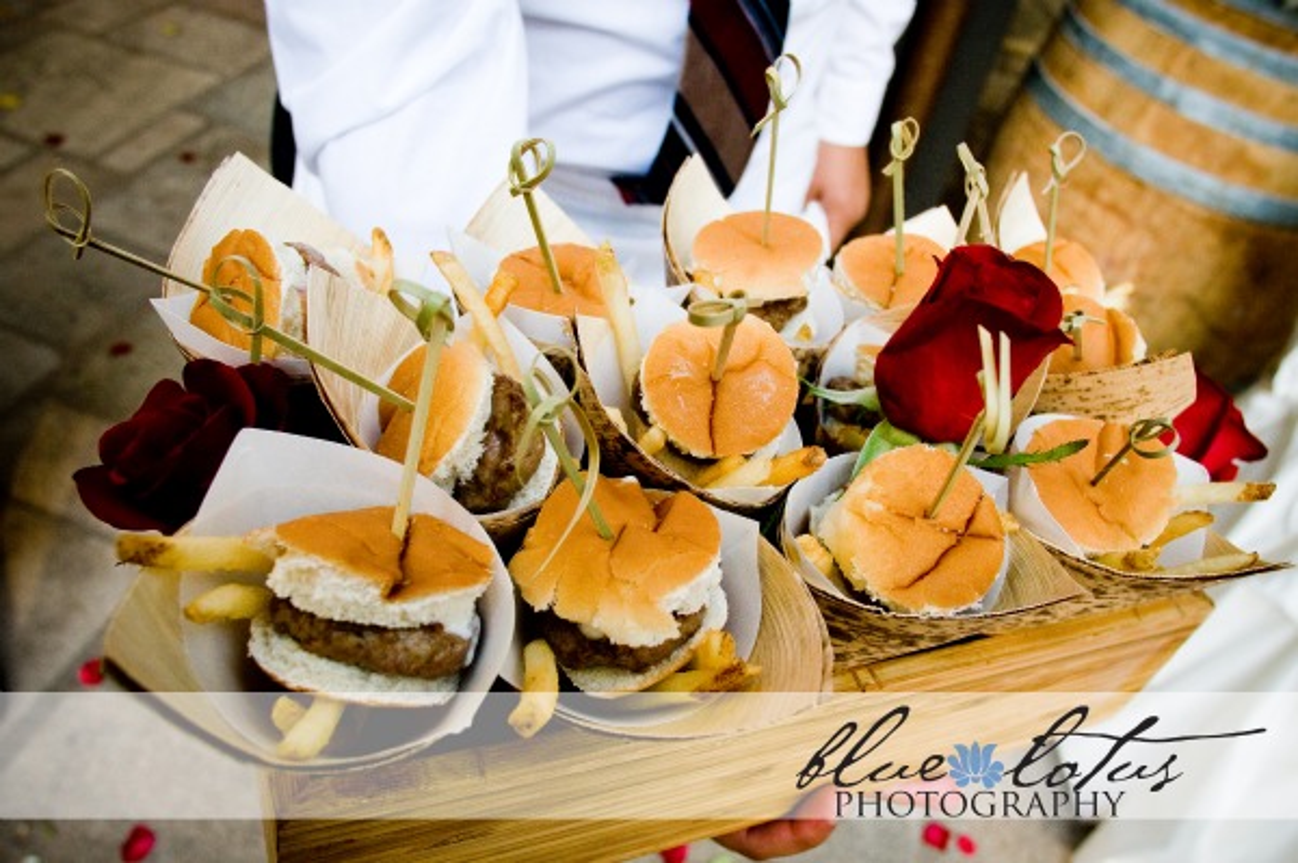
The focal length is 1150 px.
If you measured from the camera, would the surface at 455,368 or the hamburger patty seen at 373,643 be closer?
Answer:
the hamburger patty seen at 373,643
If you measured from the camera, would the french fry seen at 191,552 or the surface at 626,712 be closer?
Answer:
the french fry seen at 191,552
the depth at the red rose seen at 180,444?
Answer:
13.7 in
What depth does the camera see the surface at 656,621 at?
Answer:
13.9 in
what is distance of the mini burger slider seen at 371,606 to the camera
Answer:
12.8 in
